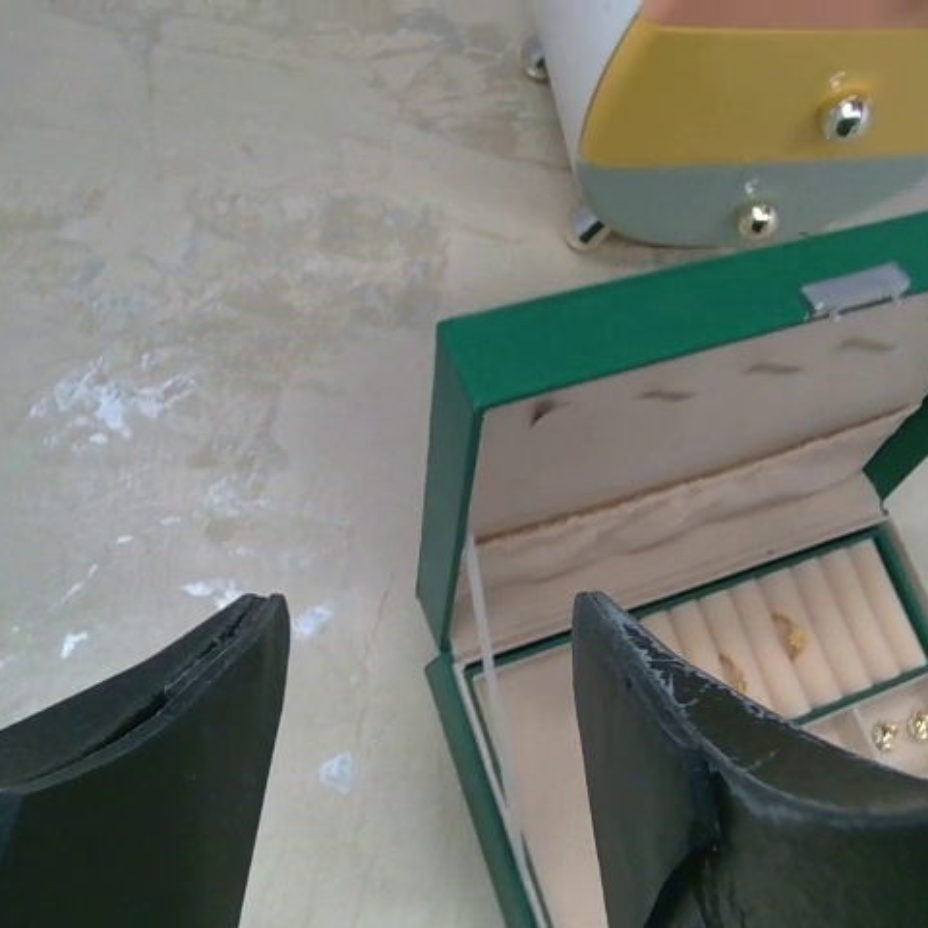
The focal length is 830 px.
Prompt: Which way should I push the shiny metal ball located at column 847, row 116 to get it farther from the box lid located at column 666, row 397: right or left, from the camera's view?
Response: right

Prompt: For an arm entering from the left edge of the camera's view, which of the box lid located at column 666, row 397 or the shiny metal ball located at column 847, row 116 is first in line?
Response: the box lid

